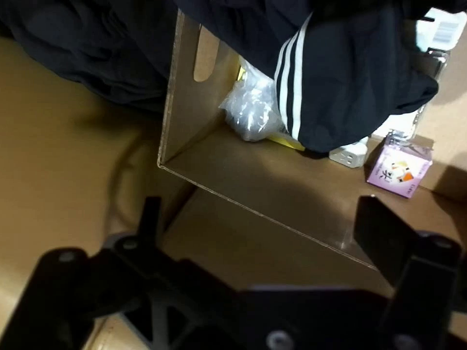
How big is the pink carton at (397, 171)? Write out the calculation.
Actual size ≈ 7.7 cm
Opposite edges: (389, 191), (412, 142)
Size in the image = sqrt((412 - 389)^2 + (191 - 142)^2) = 54 px
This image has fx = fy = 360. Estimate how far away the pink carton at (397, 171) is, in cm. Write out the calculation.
Distance from the camera = focal length * actual size / size in the image = 360 * 7.7 / 54 = 51.3 cm
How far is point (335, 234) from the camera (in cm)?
40.5
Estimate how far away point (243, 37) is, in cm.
40.5
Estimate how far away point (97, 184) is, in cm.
43.3
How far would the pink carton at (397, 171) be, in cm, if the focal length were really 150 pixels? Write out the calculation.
Distance from the camera = focal length * actual size / size in the image = 150 * 7.7 / 54 = 21.4 cm
